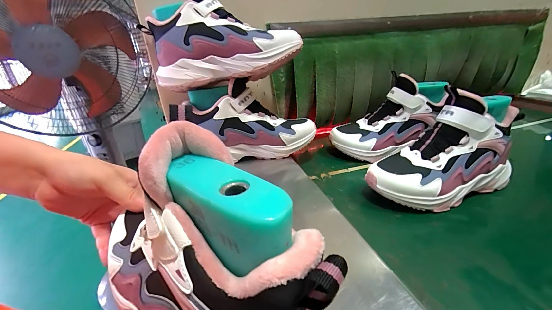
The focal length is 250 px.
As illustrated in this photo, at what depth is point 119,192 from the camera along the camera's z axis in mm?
251

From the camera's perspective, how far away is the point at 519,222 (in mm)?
1265

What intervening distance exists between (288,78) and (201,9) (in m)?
0.213

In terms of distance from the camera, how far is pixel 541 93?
722mm

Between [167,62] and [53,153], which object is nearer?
[53,153]

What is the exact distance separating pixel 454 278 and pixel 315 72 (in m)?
0.434

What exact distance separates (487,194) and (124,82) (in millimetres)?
971

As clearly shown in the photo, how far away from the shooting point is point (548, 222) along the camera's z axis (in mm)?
1180

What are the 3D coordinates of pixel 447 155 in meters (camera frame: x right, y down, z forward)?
(0.251, 0.001, 0.367)

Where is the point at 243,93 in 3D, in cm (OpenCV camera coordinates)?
(-5.8, -11.0, 44.7)

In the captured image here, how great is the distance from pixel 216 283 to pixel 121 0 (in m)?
0.901

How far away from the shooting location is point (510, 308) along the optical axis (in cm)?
23.3

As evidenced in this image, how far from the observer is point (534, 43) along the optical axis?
705mm

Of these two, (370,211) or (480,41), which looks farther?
(480,41)

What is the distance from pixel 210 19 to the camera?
0.398 meters

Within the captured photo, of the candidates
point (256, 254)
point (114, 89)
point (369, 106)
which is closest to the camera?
point (256, 254)

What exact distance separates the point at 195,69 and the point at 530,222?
167.1cm

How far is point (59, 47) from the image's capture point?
657 millimetres

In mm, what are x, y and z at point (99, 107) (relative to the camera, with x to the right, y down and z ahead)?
(-554, -149, 787)

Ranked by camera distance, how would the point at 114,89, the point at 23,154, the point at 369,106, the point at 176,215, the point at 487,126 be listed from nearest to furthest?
the point at 176,215
the point at 23,154
the point at 487,126
the point at 369,106
the point at 114,89

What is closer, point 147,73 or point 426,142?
point 426,142

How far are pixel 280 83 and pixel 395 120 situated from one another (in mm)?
247

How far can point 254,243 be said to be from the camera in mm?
109
